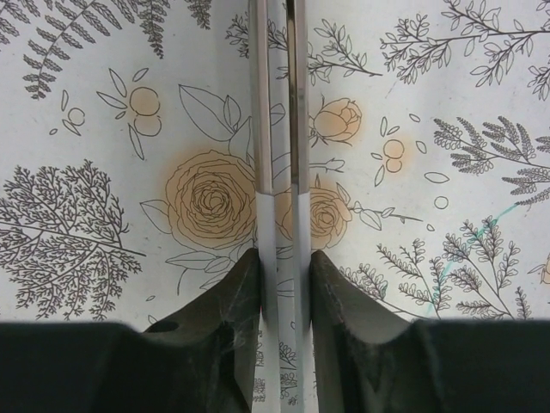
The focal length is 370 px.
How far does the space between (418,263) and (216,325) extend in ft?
0.380

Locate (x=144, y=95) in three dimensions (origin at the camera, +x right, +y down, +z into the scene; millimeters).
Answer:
(-47, -40, 136)

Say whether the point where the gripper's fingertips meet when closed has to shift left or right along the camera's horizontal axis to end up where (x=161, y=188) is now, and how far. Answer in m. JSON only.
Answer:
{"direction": "left", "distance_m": 0.047}

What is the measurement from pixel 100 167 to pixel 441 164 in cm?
13.5

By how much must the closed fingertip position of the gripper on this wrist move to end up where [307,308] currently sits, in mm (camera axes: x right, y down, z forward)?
(9, 22, 3)

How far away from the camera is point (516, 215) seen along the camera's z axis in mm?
162

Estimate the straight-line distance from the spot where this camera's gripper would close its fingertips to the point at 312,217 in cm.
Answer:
1.9

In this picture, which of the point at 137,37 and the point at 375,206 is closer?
the point at 137,37

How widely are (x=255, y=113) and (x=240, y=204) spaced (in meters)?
0.035

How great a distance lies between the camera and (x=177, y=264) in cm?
14.9

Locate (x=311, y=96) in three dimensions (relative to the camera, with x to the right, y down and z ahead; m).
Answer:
(0.014, -0.042, 0.142)

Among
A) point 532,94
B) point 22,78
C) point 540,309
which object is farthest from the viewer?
point 540,309

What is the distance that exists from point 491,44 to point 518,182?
0.060 m

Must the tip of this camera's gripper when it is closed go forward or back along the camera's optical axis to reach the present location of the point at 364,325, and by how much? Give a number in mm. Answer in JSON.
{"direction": "back", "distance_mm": 76}

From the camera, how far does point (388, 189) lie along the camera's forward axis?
0.153 metres

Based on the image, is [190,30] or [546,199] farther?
[546,199]

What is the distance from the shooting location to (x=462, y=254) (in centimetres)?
16.3

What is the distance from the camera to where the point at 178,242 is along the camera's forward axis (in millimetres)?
148

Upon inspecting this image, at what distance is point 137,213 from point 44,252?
3.8cm

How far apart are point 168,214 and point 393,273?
9.8 cm

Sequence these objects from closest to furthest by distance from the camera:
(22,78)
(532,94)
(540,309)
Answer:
(22,78), (532,94), (540,309)

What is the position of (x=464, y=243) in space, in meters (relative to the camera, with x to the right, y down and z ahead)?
(0.085, 0.016, 0.162)

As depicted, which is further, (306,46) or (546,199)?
(546,199)

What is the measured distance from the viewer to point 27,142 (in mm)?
134

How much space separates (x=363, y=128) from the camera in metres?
0.147

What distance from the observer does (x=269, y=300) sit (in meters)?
0.152

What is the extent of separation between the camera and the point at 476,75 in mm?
148
